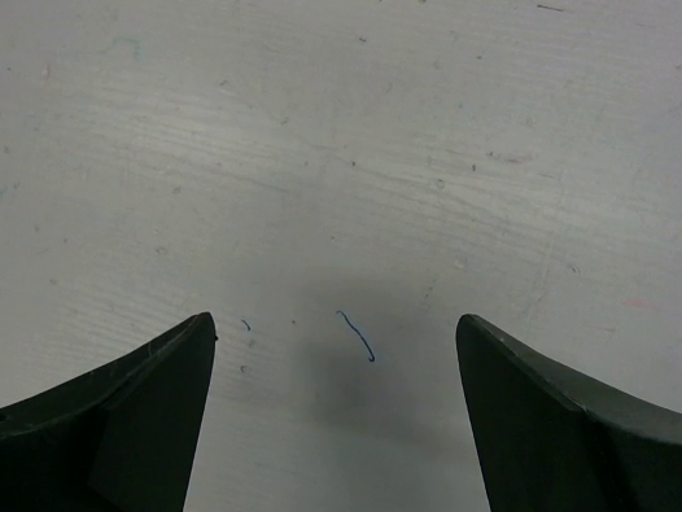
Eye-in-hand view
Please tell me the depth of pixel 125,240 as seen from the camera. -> Depth: 8.2 inches.
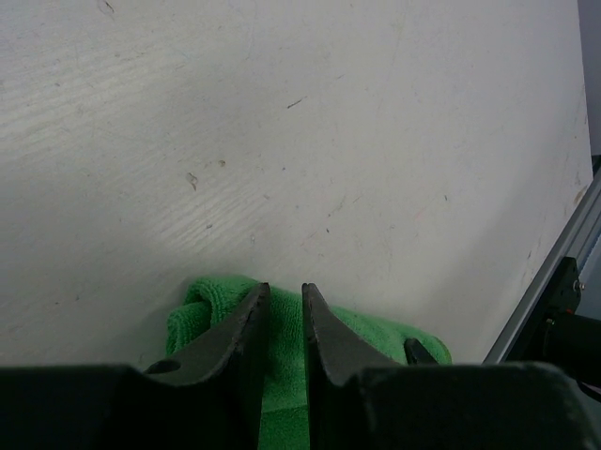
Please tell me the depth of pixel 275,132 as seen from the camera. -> Depth: 6.7 inches.
